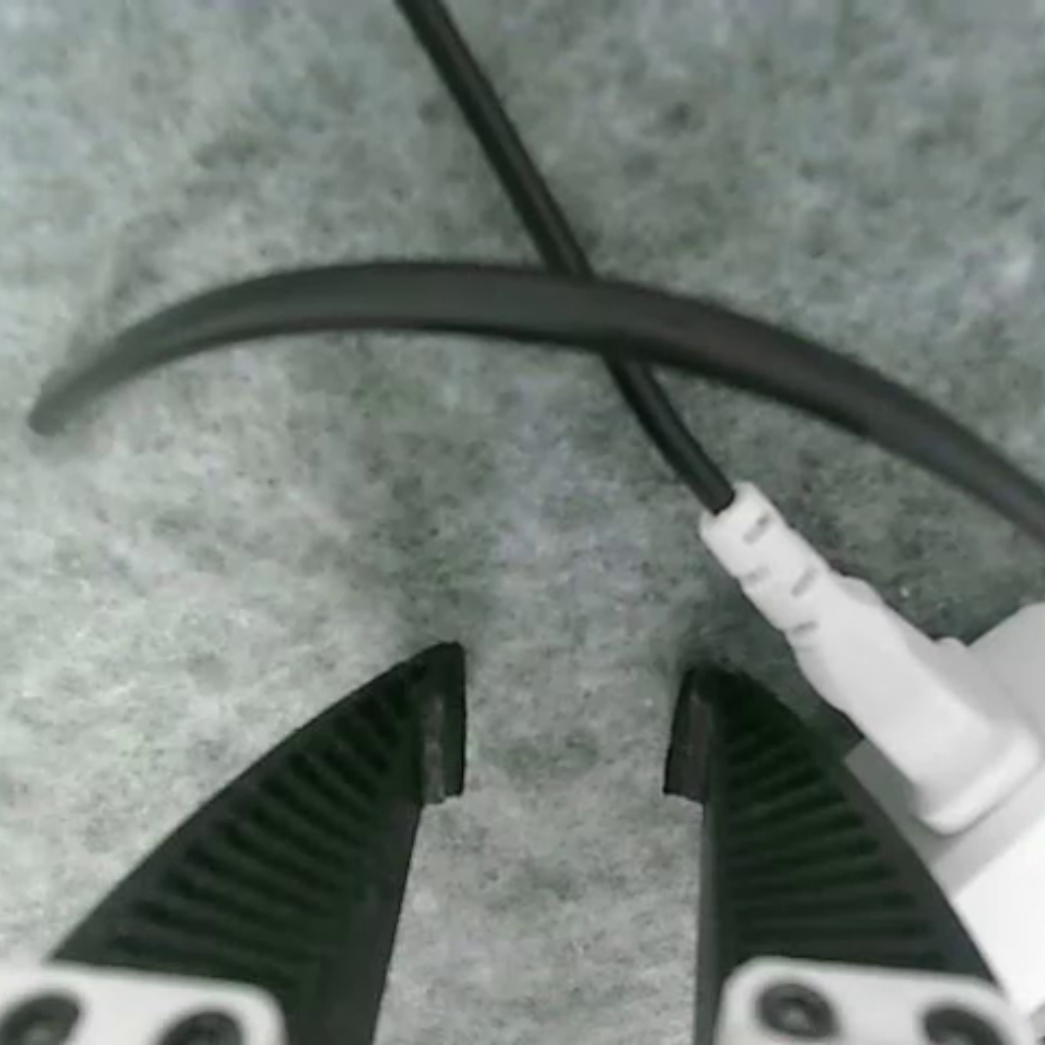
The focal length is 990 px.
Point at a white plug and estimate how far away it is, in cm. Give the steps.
Position in the image: (815, 628)
Opposite edges: (716, 515), (1001, 799)
Apparent size = sqrt((1001 - 716)**2 + (799 - 515)**2) = 402 px
Real size ~ 4.0 cm
Distance = focal length * real size / apparent size = 990 * 4.0 / 402 = 9.9 cm
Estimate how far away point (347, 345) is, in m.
0.105
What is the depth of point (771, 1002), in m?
0.070
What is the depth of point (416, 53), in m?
0.091
